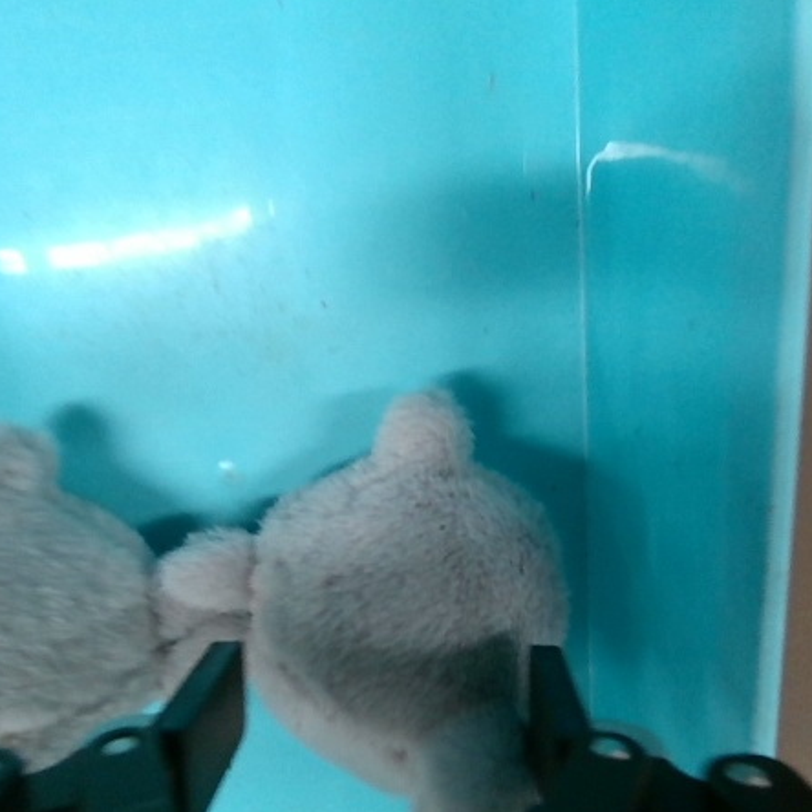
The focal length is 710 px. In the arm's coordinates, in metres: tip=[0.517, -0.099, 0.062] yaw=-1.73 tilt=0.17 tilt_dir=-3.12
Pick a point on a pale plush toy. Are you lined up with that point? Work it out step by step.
Pale plush toy: at (392, 595)
Where the gripper would land: (383, 701)
Error right in the image ≈ 0.003 m
Error up in the image ≈ 0.026 m
Image right, in the arm's axes = (cos(yaw), sin(yaw)) = (cos(-1.73), sin(-1.73)) = (-0.159, -0.987)
Image up, in the arm's axes = (-sin(yaw), cos(yaw)) = (0.987, -0.159)
Move = error right × image right + error up × image up = 0.003 × (-0.159, -0.987) + 0.026 × (0.987, -0.159) = (0.025, -0.007) m
New position = tip + move = (0.517, -0.099) + (0.025, -0.007) = (0.542, -0.106) m
Distance to move = √(0.025² + (-0.007)²) = 0.026 m
Lined up (within 0.02 m)? 0.026 ≥ 0.02, so no
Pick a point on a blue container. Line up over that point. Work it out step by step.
Blue container: at (176, 225)
Where the gripper would land: (383, 701)
Error right in the image ≈ -0.055 m
Error up in the image ≈ 0.110 m
Image right, in the arm's axes = (cos(yaw), sin(yaw)) = (cos(-1.73), sin(-1.73)) = (-0.159, -0.987)
Image up, in the arm's axes = (-sin(yaw), cos(yaw)) = (0.987, -0.159)
Move = error right × image right + error up × image up = -0.055 × (-0.159, -0.987) + 0.110 × (0.987, -0.159) = (0.117, 0.037) m
New position = tip + move = (0.517, -0.099) + (0.117, 0.037) = (0.634, -0.062) m
Distance to move = √(0.117² + 0.037²) = 0.123 m
Lined up to begin with (within 0.02 m)? 0.123 ≥ 0.02, so no
